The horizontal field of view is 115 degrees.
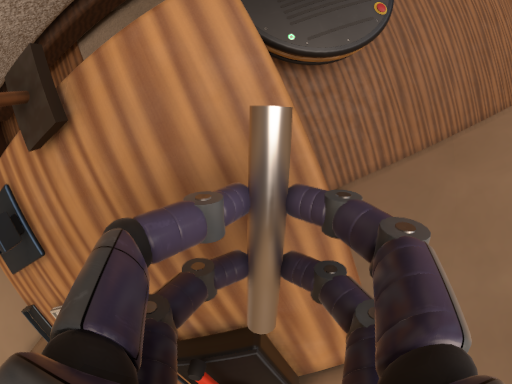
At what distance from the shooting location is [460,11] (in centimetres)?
74.5

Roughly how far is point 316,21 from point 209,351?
2.819 ft

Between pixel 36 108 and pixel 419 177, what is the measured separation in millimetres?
1059

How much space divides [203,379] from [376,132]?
106.6 cm

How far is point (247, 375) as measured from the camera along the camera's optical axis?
305mm

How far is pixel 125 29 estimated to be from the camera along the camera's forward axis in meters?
0.21

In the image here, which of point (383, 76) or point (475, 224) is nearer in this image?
point (475, 224)

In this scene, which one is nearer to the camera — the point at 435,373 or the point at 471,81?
the point at 435,373

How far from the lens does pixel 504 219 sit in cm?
41.4

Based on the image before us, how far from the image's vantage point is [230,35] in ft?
0.70

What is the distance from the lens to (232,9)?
0.20 meters

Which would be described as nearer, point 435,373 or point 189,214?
point 435,373

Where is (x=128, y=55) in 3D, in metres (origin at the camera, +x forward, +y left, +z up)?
(0.221, 0.137, 0.146)

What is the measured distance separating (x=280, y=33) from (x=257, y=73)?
579mm

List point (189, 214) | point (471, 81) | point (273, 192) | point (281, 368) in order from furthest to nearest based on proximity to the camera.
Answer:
point (471, 81) → point (281, 368) → point (273, 192) → point (189, 214)

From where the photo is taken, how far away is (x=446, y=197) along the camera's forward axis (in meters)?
0.63

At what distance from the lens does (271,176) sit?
0.12m

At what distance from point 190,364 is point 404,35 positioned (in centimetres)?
130.6

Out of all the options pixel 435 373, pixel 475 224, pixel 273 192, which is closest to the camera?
pixel 435 373

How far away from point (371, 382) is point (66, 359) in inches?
3.51

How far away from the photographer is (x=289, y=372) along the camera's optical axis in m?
0.34

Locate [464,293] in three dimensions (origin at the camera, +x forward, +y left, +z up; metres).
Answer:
(0.347, -0.403, -0.196)

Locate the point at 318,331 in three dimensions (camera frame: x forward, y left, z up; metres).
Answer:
(0.331, -0.093, -0.207)
